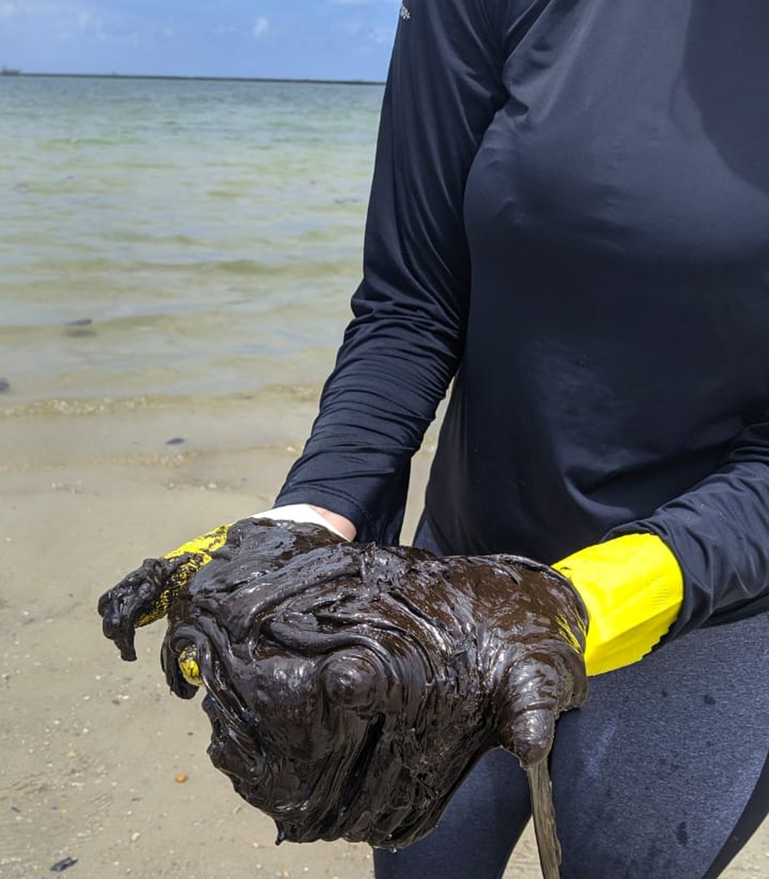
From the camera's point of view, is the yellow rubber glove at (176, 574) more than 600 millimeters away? Yes
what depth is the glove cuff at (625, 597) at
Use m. 1.047 meters
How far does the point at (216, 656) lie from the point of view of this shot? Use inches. 39.5 inches
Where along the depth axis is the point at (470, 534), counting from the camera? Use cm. 133.4 centimeters
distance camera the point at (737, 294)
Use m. 1.121 meters
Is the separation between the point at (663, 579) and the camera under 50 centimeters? No
